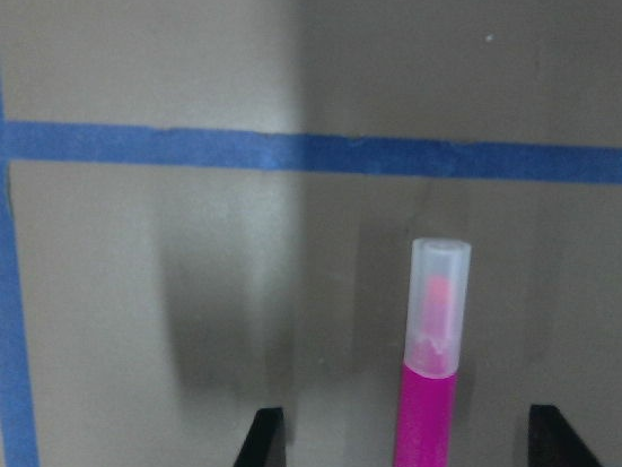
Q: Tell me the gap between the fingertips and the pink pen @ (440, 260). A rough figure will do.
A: That's about 6cm.
